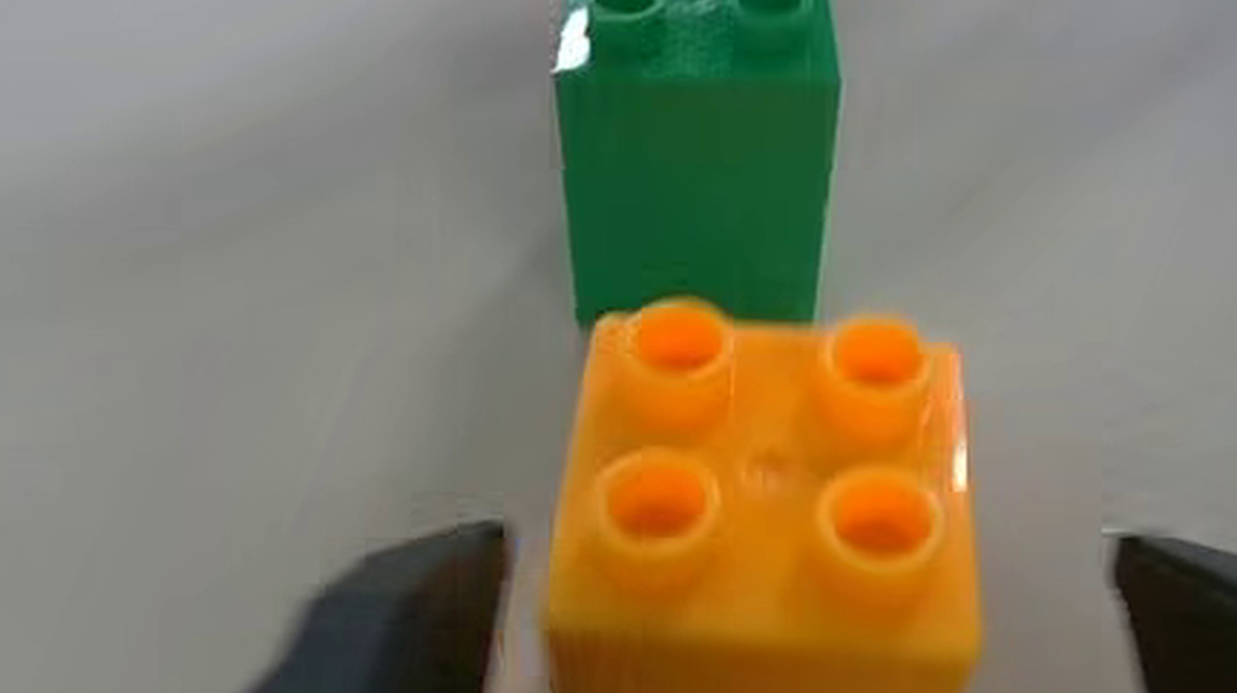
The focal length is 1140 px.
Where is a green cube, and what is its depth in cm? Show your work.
Position in the image: (697, 81)
Opposite edges: (559, 116), (835, 116)
Apparent size = 835 - 559 = 276 px
Real size: about 3.2 cm
Distance from the camera = focal length * real size / apparent size = 1140 * 3.2 / 276 = 13.2 cm
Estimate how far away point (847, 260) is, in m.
0.162
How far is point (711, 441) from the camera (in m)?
0.096
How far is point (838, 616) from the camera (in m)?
0.083
